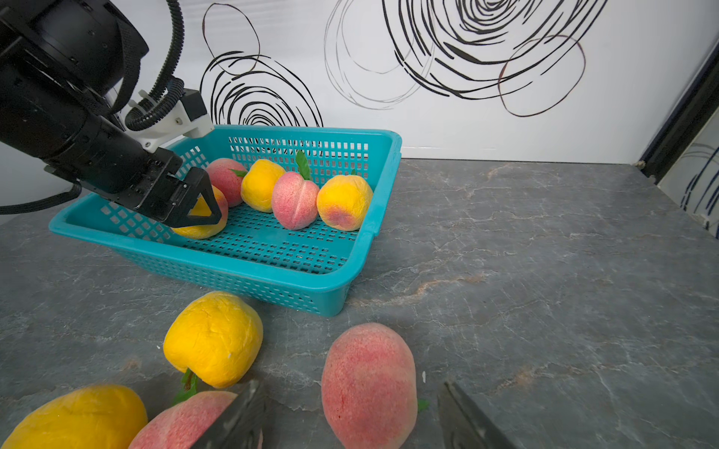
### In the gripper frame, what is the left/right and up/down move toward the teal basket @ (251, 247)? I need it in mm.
To line the gripper up with the teal basket @ (251, 247) in its own frame, it should move 153mm to the left and 104mm down.

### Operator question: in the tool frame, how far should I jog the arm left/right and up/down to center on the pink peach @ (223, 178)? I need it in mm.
Aligning the claw with the pink peach @ (223, 178) in the end effector's frame takes 209mm to the left and 29mm down.

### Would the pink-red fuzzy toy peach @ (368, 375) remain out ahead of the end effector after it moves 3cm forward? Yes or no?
Yes.

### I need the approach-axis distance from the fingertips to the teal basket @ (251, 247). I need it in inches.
About 9.8in, forward only.

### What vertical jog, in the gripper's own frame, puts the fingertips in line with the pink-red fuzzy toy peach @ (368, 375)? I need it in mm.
The TCP, moving up or down in the gripper frame to center on the pink-red fuzzy toy peach @ (368, 375), needs to go 74mm down.

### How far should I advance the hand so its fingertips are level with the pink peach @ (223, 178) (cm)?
31.7cm forward.

